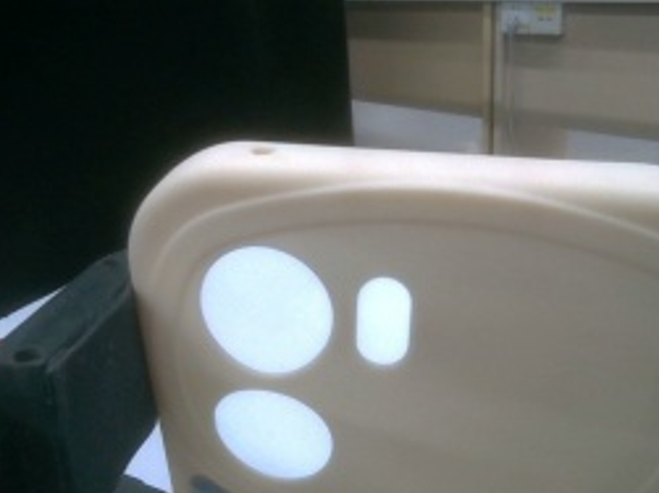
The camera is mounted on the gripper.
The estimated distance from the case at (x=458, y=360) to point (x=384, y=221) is 2.1 centimetres.
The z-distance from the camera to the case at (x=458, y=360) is 7.5 centimetres.
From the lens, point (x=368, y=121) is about 277.7 centimetres away.
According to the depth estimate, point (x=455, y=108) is 181.1 centimetres from the camera.
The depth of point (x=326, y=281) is 7.5 centimetres.
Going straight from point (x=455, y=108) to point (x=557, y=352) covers 183.7 centimetres.
